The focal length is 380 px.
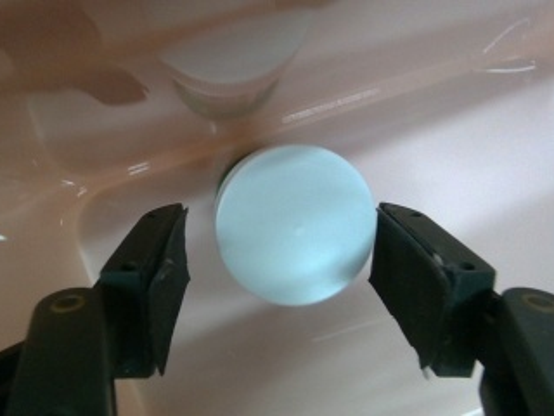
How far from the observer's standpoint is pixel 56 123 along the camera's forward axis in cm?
12.7

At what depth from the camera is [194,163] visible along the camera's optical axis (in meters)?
0.138

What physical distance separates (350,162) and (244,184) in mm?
73

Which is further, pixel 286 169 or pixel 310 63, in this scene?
pixel 310 63

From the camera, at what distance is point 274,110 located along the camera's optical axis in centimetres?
14.0

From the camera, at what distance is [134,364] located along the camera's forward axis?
72 mm

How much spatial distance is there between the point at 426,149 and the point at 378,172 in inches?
0.85

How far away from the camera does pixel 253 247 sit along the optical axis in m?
0.086

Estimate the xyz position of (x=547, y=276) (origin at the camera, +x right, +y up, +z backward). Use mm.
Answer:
(116, -29, -171)

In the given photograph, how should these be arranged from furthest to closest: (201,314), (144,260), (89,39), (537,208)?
1. (537,208)
2. (201,314)
3. (89,39)
4. (144,260)

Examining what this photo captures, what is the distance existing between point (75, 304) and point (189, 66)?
0.316 feet

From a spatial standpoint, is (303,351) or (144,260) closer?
(144,260)

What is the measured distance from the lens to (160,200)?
13.7cm

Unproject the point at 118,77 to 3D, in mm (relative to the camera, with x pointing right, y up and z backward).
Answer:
(-56, 46, -128)

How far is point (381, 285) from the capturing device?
0.098m

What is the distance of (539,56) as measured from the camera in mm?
156

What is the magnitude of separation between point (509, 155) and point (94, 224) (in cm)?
16.7

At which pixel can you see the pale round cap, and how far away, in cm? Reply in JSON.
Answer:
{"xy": [293, 224], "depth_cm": 8.7}
